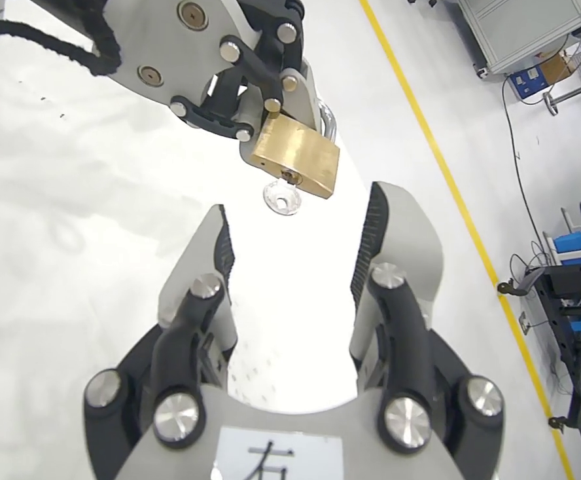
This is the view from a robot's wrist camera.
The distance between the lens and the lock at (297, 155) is 15cm.
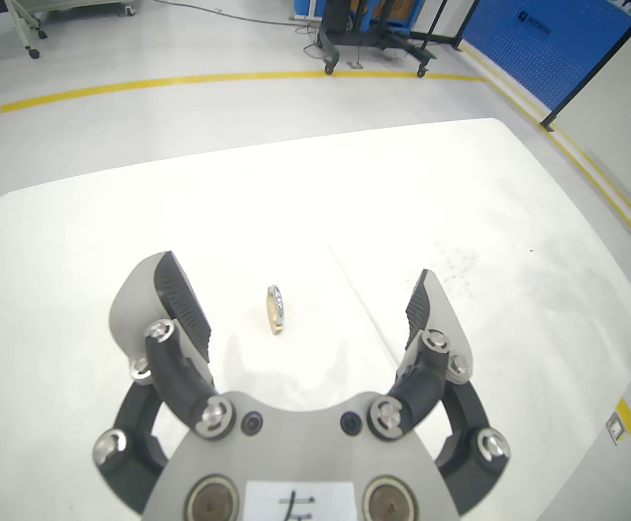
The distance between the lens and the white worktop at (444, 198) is 40cm.
